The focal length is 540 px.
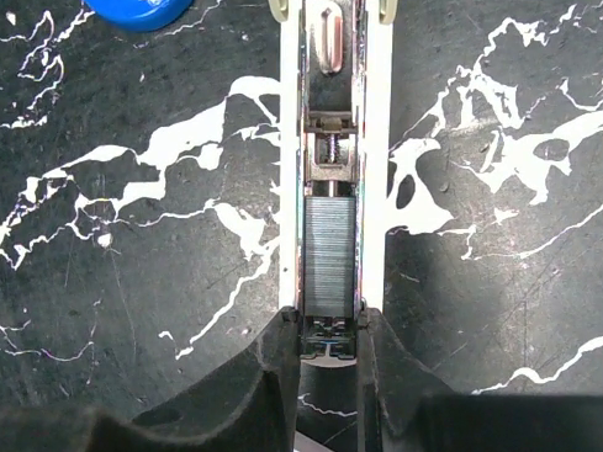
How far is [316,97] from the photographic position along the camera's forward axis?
0.128 metres

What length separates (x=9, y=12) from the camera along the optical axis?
0.174 metres

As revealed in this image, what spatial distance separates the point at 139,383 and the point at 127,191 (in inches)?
2.44

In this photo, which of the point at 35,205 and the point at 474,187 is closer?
the point at 474,187

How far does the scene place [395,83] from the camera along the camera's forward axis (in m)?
0.152

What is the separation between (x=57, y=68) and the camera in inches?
6.79

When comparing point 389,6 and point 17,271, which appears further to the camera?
point 17,271

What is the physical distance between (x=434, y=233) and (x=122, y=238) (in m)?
0.096

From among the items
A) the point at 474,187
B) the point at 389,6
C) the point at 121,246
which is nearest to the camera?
the point at 389,6

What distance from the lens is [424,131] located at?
0.152 m

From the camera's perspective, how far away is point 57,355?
18.1cm

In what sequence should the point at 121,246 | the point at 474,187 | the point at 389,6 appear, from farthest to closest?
the point at 121,246 → the point at 474,187 → the point at 389,6

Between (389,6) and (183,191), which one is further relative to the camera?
(183,191)

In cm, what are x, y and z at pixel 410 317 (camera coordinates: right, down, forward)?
(3.3, 2.7, 15.7)

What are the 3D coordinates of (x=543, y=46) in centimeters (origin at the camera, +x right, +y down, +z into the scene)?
(6.7, -5.0, 14.4)

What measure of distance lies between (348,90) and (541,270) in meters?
0.077

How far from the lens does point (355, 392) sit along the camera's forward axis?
0.163 metres

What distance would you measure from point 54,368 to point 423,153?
0.138m

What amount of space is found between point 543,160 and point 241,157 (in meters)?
0.088

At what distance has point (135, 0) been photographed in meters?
0.157

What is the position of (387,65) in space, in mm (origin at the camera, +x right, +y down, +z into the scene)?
(22, -39, 133)

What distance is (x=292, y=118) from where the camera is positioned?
13.4 centimetres
